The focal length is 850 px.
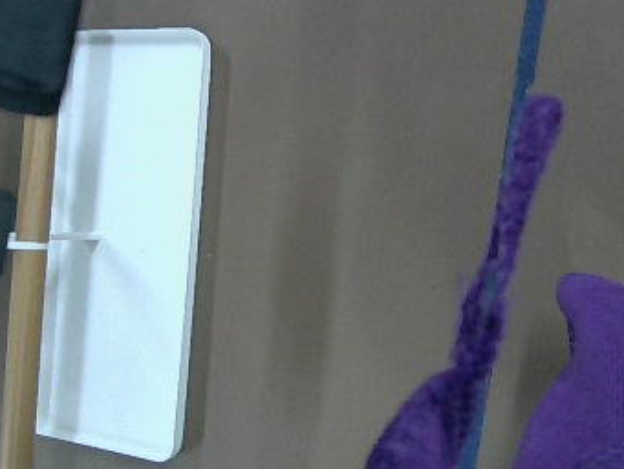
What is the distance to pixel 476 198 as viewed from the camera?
414mm

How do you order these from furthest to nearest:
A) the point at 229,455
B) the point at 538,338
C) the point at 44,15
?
the point at 229,455 > the point at 538,338 > the point at 44,15

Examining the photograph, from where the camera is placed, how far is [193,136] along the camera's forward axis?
47.9cm

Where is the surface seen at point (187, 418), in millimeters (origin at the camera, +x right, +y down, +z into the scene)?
(-71, 104, 485)

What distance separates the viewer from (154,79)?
489mm

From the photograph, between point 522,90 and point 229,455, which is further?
point 229,455

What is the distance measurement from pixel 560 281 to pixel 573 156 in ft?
0.19

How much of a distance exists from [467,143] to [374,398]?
139mm

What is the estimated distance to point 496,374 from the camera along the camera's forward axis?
0.41 m

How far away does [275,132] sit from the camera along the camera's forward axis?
0.46m

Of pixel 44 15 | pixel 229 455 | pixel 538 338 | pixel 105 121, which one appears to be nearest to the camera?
pixel 44 15

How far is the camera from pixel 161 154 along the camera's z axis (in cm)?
48.8

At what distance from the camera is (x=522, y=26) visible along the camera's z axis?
0.40 m

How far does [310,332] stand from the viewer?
1.486ft

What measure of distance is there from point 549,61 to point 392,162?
0.09m

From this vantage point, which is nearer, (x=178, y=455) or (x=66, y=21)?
(x=66, y=21)

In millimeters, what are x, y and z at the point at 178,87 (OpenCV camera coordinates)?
(-76, -84, 483)

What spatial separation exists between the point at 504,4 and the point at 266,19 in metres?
0.13

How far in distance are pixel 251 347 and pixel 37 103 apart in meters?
0.32

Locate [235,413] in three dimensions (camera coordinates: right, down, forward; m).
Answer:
(-0.042, 0.099, 0.472)

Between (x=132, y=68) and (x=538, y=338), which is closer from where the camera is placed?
(x=538, y=338)

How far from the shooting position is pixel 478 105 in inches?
16.28
